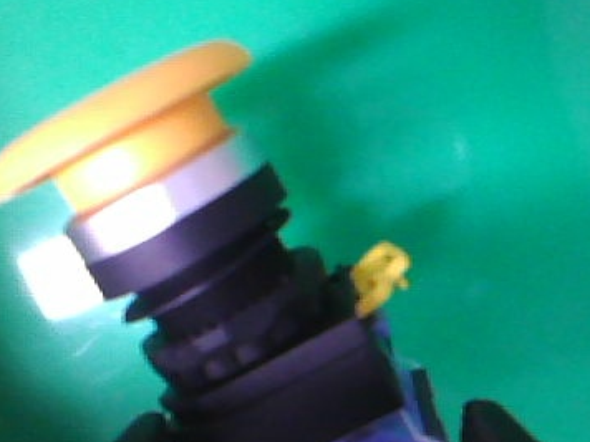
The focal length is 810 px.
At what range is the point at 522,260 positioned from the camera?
0.160 meters

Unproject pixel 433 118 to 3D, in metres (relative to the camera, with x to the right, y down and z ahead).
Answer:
(0.027, -0.020, 0.158)

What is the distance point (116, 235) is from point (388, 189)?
75 millimetres

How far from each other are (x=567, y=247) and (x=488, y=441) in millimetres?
73

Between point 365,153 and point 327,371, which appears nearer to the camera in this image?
point 327,371

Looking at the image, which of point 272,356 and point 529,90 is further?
point 529,90

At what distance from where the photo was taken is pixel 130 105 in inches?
3.76

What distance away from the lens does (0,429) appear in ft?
0.543

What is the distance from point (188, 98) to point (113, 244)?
0.064ft

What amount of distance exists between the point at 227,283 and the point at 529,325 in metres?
0.084

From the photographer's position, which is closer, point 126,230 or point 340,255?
point 126,230

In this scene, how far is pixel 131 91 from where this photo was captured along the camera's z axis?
96 mm

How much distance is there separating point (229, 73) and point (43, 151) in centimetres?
2.4

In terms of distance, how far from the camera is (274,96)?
0.159 m

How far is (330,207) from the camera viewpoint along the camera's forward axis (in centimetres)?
16.1

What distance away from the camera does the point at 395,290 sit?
0.162 metres

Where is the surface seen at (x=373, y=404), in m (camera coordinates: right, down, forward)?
(0.010, 0.022, 0.098)

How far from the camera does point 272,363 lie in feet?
0.317

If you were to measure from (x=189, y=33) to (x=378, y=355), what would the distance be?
8.5cm

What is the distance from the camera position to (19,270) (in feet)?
0.536

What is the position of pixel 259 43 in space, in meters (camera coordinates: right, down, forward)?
(-0.007, -0.034, 0.158)
